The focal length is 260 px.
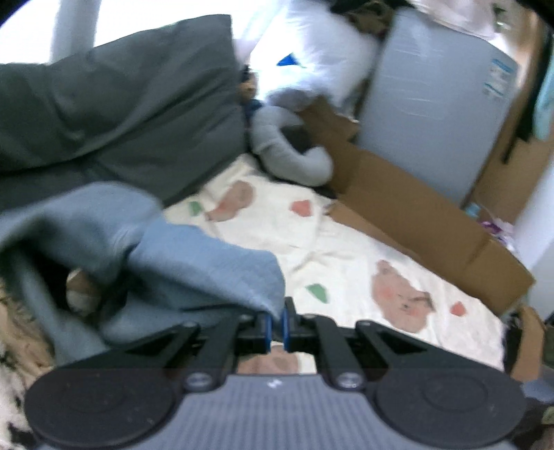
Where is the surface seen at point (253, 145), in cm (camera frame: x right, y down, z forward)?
(-6.3, -25.5, 67.1)

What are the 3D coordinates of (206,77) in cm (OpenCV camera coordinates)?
(-16.3, -37.4, 49.1)

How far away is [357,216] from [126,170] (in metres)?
0.728

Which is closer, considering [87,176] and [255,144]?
[87,176]

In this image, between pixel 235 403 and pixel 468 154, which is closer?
pixel 235 403

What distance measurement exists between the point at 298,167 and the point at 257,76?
367 mm

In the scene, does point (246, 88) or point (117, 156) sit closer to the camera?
point (117, 156)

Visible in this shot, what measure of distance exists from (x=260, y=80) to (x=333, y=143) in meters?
0.331

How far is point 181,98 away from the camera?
1.537ft

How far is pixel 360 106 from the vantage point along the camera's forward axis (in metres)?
0.750

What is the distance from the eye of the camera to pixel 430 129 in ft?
2.086

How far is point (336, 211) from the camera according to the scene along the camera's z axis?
0.838 meters

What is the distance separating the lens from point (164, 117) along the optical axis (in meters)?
0.462

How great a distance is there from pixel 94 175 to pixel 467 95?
986 mm

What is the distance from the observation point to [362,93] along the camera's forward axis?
72.1cm

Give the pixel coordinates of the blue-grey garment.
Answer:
(194, 262)

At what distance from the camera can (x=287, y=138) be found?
72.6cm

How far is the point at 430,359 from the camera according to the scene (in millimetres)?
61
